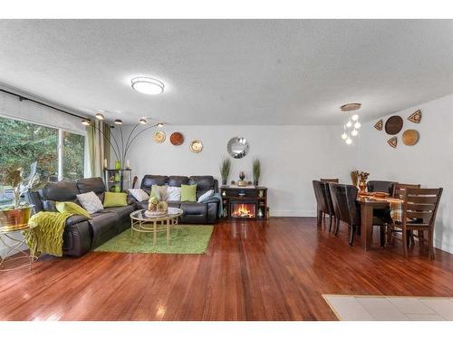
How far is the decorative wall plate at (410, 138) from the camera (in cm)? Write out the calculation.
Edge pixels: (401, 137), (419, 137)
Physical size ~ 32.6 cm
Size in the image = 419 - 401 = 18 px
Focal length ~ 200 px
Distance = focal length * physical size / size in the image = 200 * 32.6 / 18 = 362.2 cm
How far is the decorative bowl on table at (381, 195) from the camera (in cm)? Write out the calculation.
Edge pixels: (370, 194), (390, 195)
Physical size ~ 32.9 cm
Size in the image = sqrt((390 - 370)**2 + (195 - 194)**2) = 20 px
Distance = focal length * physical size / size in the image = 200 * 32.9 / 20 = 329.0 cm
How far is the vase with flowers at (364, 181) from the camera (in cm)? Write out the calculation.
Edge pixels: (365, 171), (361, 193)
Physical size ~ 38.0 cm
Size in the image = sqrt((365 - 361)**2 + (193 - 171)**2) = 22 px
Distance = focal length * physical size / size in the image = 200 * 38.0 / 22 = 345.5 cm
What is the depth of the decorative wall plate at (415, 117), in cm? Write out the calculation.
Edge pixels: (407, 117), (422, 117)
Physical size ~ 25.1 cm
Size in the image = 422 - 407 = 15 px
Distance = focal length * physical size / size in the image = 200 * 25.1 / 15 = 334.7 cm
